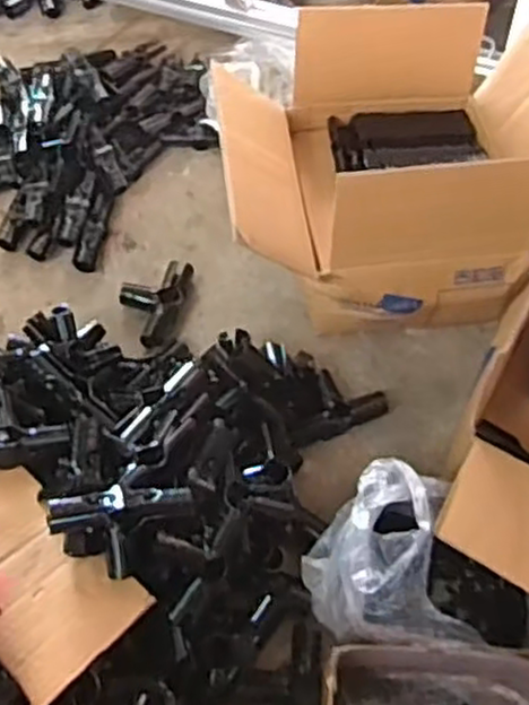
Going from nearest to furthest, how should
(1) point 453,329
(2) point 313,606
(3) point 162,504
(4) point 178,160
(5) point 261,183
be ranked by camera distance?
(3) point 162,504, (2) point 313,606, (5) point 261,183, (1) point 453,329, (4) point 178,160

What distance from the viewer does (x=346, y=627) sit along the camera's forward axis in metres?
0.84

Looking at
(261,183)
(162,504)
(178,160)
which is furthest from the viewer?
(178,160)

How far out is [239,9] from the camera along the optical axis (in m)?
1.26

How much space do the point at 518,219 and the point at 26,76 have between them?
2.604 ft

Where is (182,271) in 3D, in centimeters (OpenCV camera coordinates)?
(-11.3, -11.2, 112.8)

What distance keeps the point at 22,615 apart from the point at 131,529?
4.82 inches

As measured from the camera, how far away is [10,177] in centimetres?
120.6

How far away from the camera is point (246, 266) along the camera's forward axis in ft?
3.82

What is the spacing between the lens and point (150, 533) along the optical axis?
30.53 inches

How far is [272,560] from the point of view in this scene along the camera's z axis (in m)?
0.85

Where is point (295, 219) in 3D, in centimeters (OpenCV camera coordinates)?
(4.0, -17.0, 104.5)

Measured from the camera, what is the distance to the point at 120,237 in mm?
1183

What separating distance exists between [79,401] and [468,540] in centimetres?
43.7

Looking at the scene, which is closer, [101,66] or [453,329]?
[453,329]

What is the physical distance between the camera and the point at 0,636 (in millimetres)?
728

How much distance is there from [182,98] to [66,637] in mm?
867

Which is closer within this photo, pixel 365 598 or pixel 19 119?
pixel 365 598

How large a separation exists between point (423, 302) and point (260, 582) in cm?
42.0

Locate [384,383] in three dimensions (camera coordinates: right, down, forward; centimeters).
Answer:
(15.7, 4.1, 106.7)

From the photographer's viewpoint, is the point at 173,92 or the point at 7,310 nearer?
the point at 7,310

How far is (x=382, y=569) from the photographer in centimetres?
80.2

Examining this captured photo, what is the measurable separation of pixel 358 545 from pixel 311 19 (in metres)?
0.71
